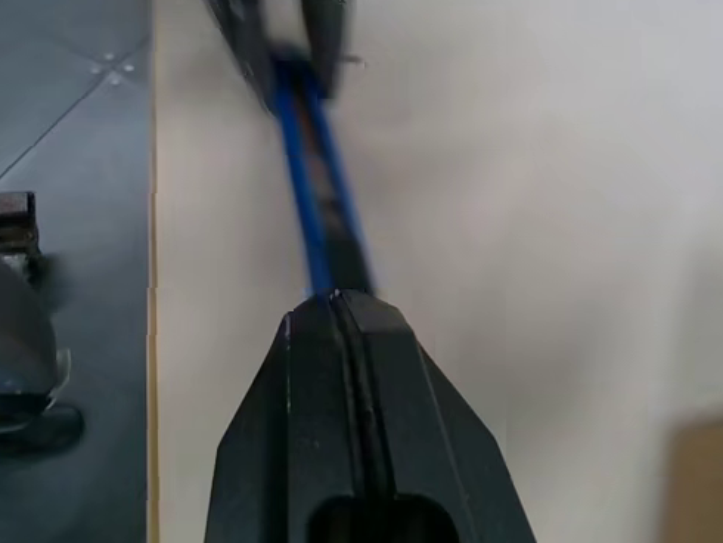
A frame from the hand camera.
I want to know how far the point at (474, 346) is from the camera. A rough figure will do. Tell me briefly.
Answer:
15 centimetres from the camera.
Does the camera see the point at (309, 350) from a shorter distance than the point at (307, 136)? True or false?
Answer:
true
Guess how far the point at (319, 278) is from the lens. A rough figure will do. Tell me briefly.
Answer:
It's 12 centimetres away.
